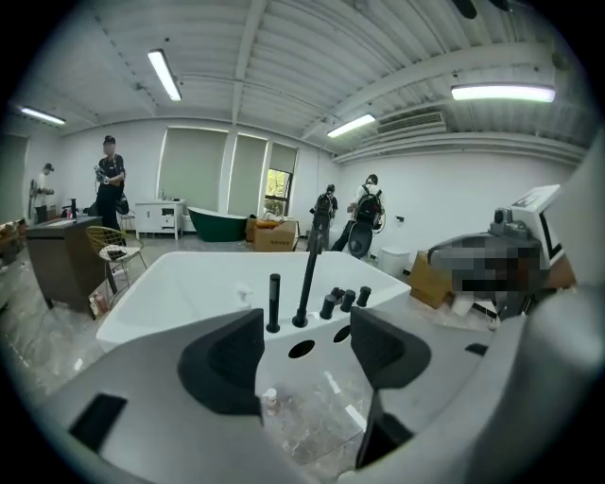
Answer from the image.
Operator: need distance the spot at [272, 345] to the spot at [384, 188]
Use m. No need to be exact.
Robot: 3.54 meters.
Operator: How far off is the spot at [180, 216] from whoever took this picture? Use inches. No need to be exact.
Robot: 97 inches.
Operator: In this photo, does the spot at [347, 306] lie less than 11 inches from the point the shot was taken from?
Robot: No.
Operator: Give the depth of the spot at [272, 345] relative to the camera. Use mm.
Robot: 374 millimeters.
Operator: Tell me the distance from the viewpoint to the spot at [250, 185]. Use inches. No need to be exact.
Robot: 129 inches.
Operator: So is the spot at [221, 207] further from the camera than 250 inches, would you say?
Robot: No.
